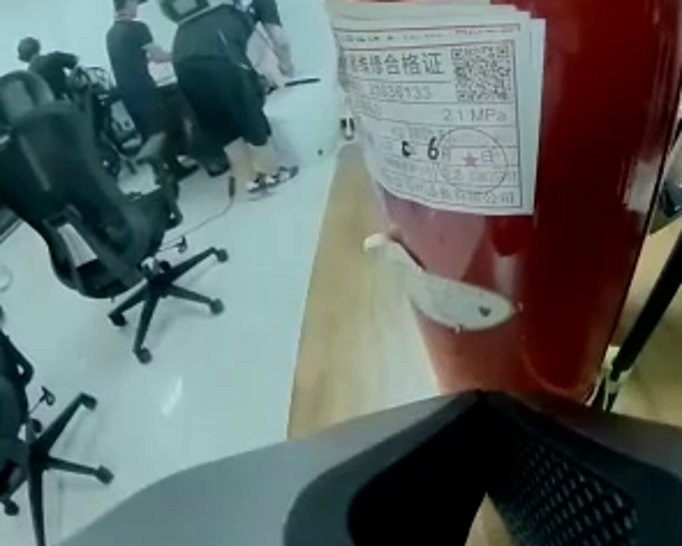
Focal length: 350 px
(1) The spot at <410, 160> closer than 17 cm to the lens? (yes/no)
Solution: yes
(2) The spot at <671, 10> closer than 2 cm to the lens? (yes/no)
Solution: no
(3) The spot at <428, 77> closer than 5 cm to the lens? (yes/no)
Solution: no
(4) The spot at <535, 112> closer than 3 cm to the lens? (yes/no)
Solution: no
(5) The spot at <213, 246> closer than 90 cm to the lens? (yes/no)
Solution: no
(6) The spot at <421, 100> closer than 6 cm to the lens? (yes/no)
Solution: no
